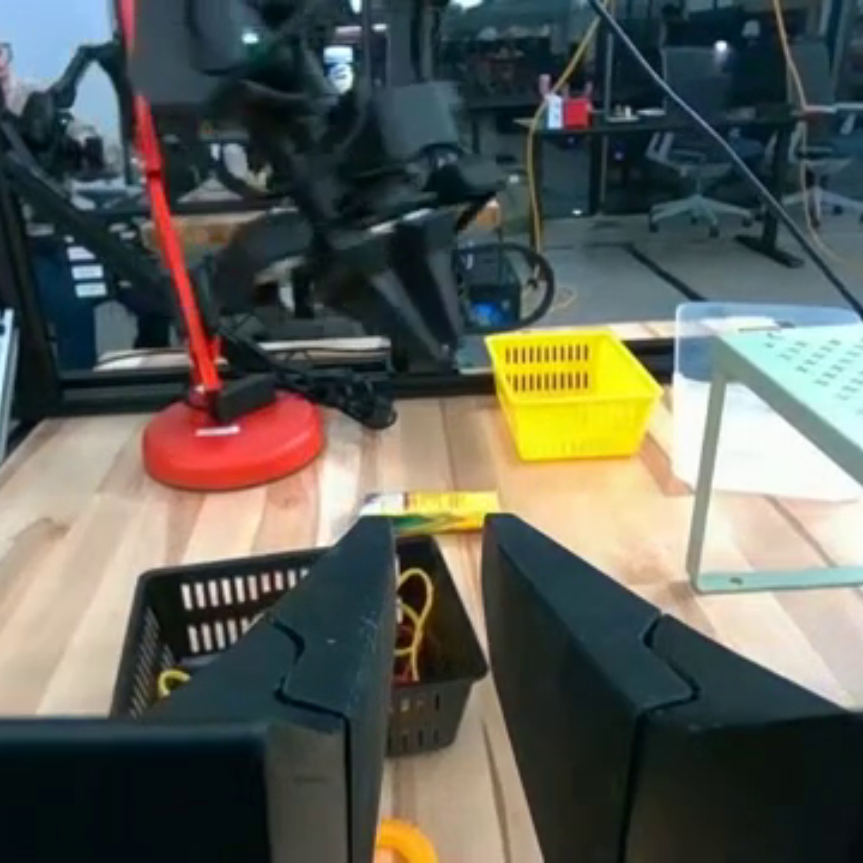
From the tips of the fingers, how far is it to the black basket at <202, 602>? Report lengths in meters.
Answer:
It's 0.322 meters.
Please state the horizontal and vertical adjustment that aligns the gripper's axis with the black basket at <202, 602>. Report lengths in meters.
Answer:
You'd move 0.101 meters left and 0.173 meters down.
